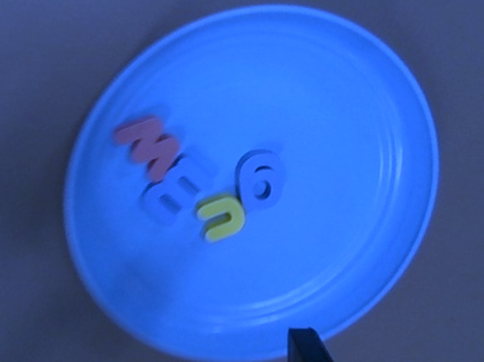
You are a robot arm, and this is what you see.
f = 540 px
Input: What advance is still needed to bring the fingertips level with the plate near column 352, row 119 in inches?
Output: ~5.2 in
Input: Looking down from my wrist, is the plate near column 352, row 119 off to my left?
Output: No
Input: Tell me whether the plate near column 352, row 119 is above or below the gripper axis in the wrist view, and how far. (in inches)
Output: 2.2 in up
